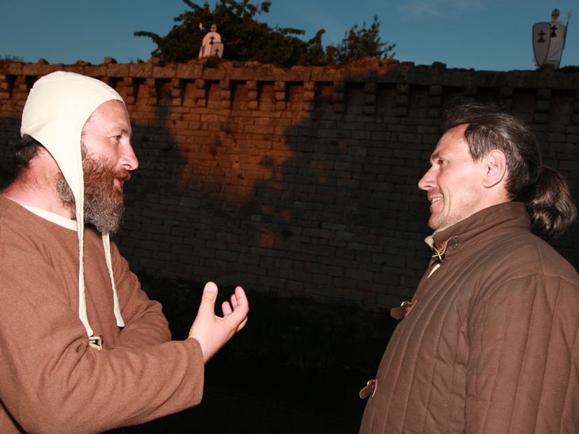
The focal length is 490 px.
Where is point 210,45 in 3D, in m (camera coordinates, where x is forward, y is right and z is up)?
(10.01, -1.64, 3.55)

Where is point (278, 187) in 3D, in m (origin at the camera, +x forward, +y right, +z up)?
(8.79, -0.20, 0.53)

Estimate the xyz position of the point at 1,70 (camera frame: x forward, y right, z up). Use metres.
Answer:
(10.48, -6.30, 3.19)

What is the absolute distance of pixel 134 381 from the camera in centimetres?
121

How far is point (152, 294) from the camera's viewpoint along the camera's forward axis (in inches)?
360

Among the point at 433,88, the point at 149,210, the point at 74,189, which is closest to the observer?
the point at 74,189

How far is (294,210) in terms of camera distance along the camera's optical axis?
865 centimetres

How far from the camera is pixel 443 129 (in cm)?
213

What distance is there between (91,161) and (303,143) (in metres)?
7.26

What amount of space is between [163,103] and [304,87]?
296 centimetres

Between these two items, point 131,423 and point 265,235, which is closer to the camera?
point 131,423

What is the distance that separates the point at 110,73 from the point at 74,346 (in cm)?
956

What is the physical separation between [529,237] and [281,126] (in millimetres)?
7543

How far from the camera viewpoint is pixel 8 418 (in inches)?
51.4

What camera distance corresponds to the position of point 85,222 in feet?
5.73

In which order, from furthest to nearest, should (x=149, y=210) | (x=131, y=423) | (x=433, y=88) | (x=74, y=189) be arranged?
(x=149, y=210)
(x=433, y=88)
(x=74, y=189)
(x=131, y=423)

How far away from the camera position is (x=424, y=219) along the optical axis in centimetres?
795

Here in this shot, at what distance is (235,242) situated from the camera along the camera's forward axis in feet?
29.3

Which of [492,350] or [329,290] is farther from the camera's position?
[329,290]

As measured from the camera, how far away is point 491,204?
184cm

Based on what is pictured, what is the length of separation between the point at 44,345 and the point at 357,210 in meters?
7.39

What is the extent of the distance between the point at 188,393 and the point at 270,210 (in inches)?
296

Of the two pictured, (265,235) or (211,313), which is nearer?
(211,313)
